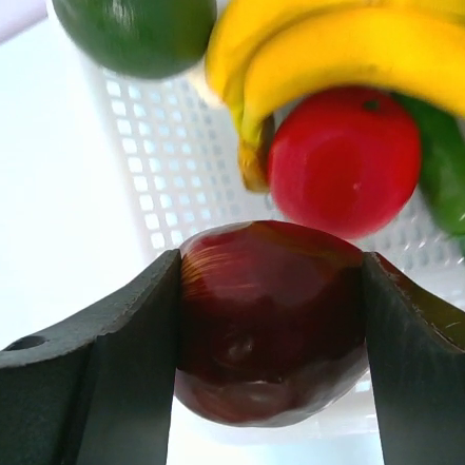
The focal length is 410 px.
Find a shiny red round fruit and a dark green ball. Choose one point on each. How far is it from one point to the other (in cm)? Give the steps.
Shiny red round fruit: at (345, 158), depth ≈ 19.7 cm
Dark green ball: at (137, 30), depth ≈ 18.9 cm
Offset in the image plane ≈ 11.3 cm
Depth offset = 19.7 - 18.9 = 0.8 cm
Total distance = √(offset in the image plane² + depth offset²) = √(11.3² + 0.8²) = 11.3 cm
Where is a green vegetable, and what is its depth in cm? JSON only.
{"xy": [450, 179], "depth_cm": 22.1}
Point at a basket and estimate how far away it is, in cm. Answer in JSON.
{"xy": [158, 158], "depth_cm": 24.5}
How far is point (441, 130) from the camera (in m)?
0.22
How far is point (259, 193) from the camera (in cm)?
25.3
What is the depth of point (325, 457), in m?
0.29
